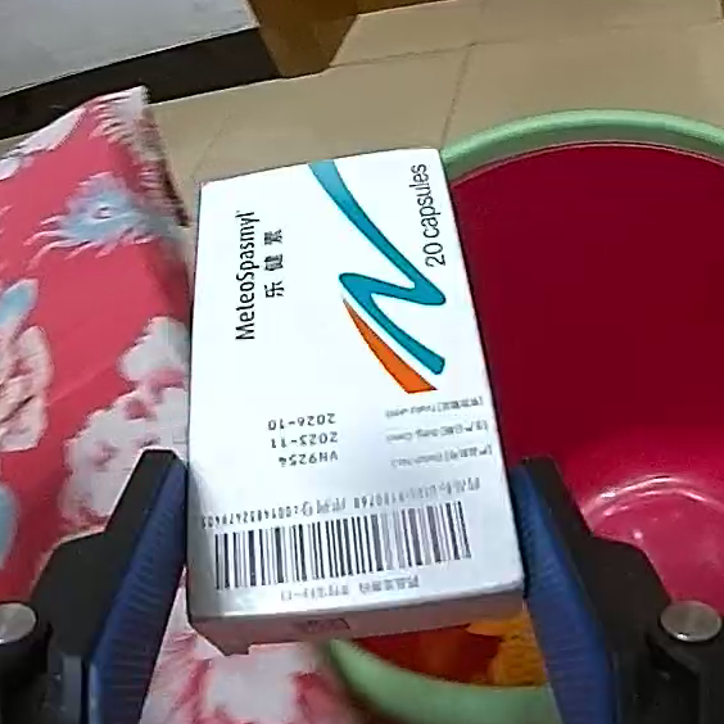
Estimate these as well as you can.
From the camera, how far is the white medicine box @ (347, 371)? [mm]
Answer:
about 127 millimeters
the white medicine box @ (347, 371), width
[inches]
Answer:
about 1.9 inches
